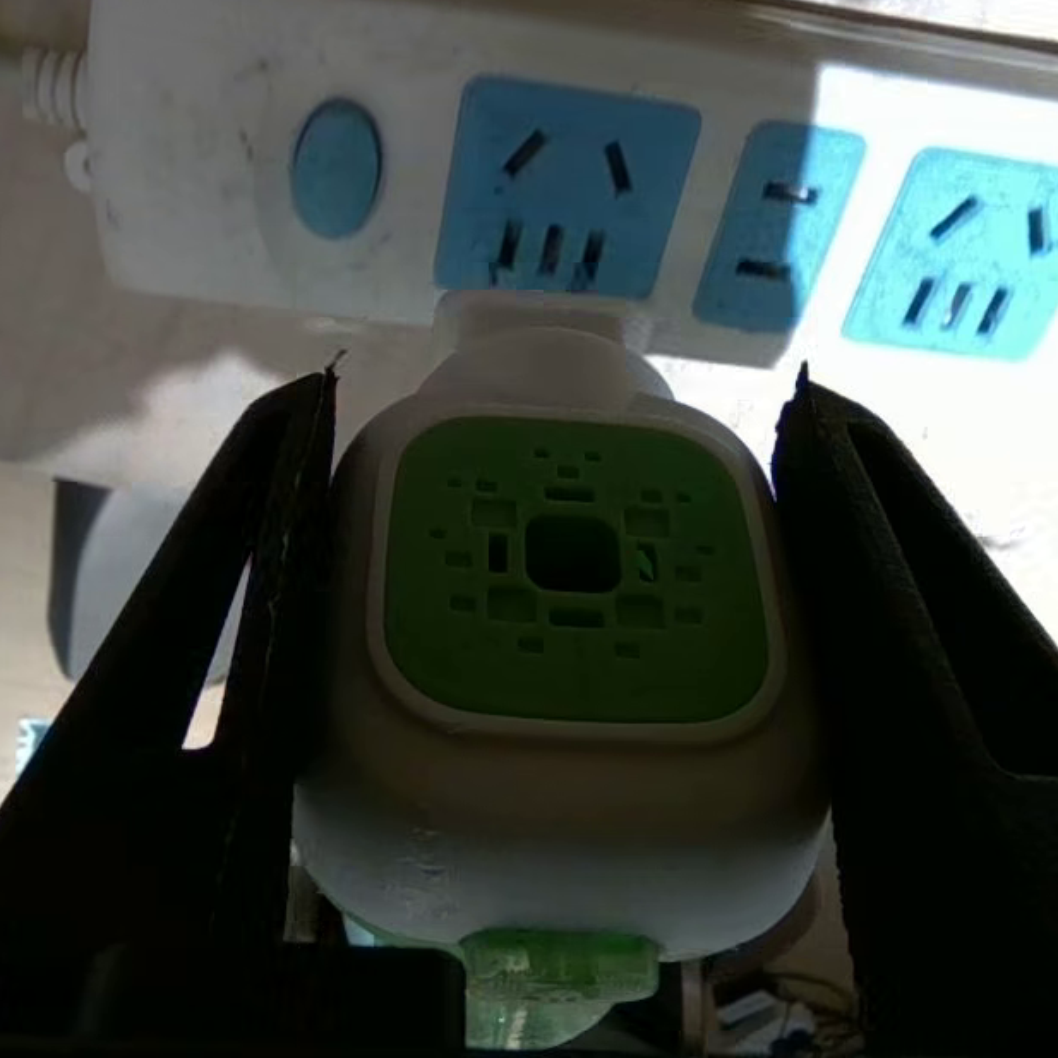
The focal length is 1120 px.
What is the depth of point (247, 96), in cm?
15.4
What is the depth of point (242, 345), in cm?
21.5
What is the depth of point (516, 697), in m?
0.092
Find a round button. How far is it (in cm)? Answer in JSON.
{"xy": [335, 146], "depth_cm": 15.5}
